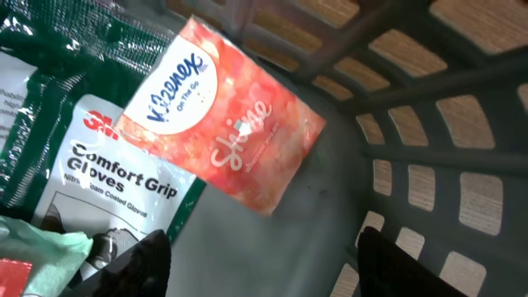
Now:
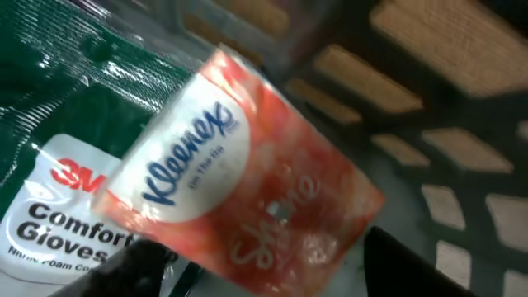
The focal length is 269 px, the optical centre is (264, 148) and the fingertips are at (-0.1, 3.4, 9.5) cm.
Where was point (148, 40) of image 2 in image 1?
[144, 22]
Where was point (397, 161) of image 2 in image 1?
[335, 98]
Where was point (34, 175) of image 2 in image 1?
[73, 123]
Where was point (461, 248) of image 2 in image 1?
[385, 160]
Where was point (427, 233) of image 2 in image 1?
[366, 156]
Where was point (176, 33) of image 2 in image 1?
[163, 13]
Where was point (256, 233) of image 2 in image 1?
[228, 143]
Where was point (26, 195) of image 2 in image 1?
[70, 138]
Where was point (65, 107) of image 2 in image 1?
[89, 76]
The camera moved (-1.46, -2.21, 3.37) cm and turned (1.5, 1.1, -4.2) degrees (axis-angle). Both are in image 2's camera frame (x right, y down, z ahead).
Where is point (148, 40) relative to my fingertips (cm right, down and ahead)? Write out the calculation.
Match in image 1: (144, 22)
Lens distortion: small
With the camera's turn undone = (144, 22) rotated by (-1.5, -1.1, 4.2) degrees = (149, 21)
Parallax in y = 21 - 40 = -19 px
Pixels from centre = 21 - 148 = -127 px
Depth = (focal length * move down - pixels from centre * move ahead) / parallax = (269 * (-2.21) - (-127) * 3.37) / (-19) = (-594.49 - (-427.99)) / (-19) = -166.5 / (-19) = 8.8 cm
Right of the camera = (x - centre x) * depth / focal length = (148 - 264) * 8.8 / 269 = -3.8 cm
Down from the camera = (y - centre y) * depth / focal length = (40 - 148) * 8.8 / 269 = -3.5 cm
Offset = (right, down, depth) - fingertips = (-3.8, -3.5, 8.8) - (-0.1, 3.4, 9.5) = (-3.7, -6.9, -0.7) cm
If I closed now, would that point be between the fingertips? no
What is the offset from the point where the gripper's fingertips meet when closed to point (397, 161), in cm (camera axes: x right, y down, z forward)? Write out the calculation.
Match in image 1: (335, 98)
Lens distortion: small
With the camera's turn undone = (335, 98) rotated by (-1.5, -1.1, 4.2) degrees = (332, 111)
Parallax in x = 332 - 397 = -65 px
Pixels from centre = 332 - 264 = 68 px
Depth = (focal length * move right - pixels from centre * move ahead) / parallax = (269 * (-1.46) - 68 * 3.37) / (-65) = (-392.74 - 229.16) / (-65) = -621.9 / (-65) = 9.6 cm
Right of the camera = (x - centre x) * depth / focal length = (397 - 264) * 9.6 / 269 = 4.7 cm
Down from the camera = (y - centre y) * depth / focal length = (161 - 148) * 9.6 / 269 = 0.5 cm
Offset = (right, down, depth) - fingertips = (4.7, 0.5, 9.6) - (-0.1, 3.4, 9.5) = (4.8, -2.9, 0.1) cm
If I closed now, would that point be between the fingertips? no
